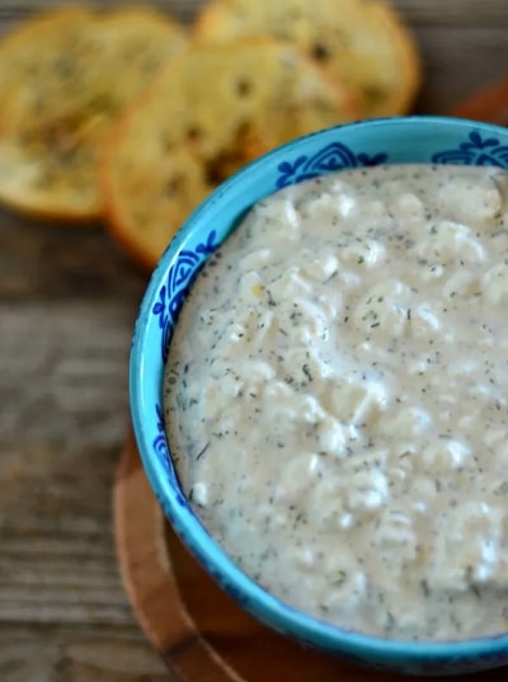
distance from camera to the toasted bread slice near (208, 132) in cm? Answer: 38.3
